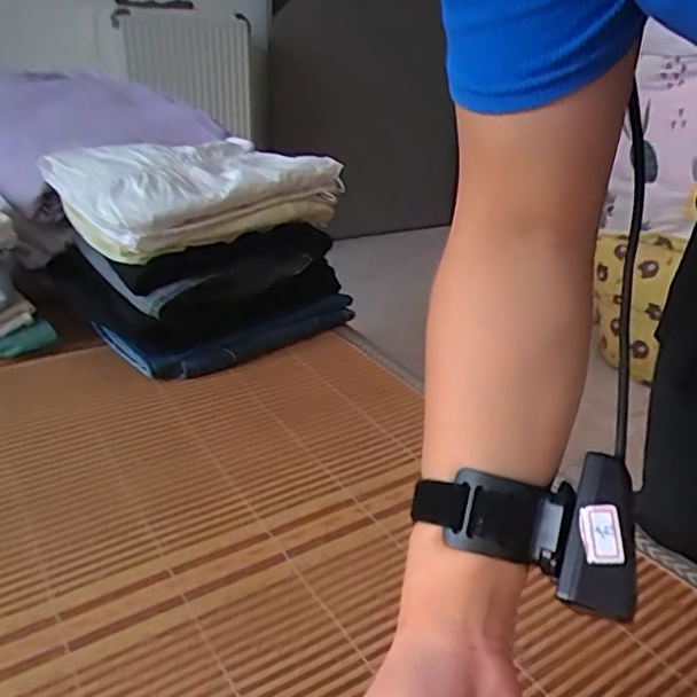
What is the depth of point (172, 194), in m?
0.744
